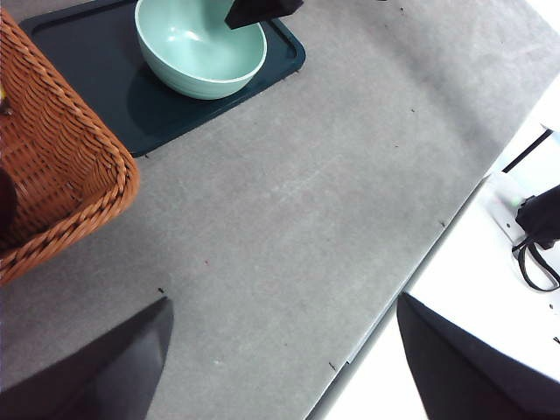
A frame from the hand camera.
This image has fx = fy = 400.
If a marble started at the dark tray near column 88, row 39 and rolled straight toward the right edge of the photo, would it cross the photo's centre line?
yes
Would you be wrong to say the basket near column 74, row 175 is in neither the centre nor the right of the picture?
no
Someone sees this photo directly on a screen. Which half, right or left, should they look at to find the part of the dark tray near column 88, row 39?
left
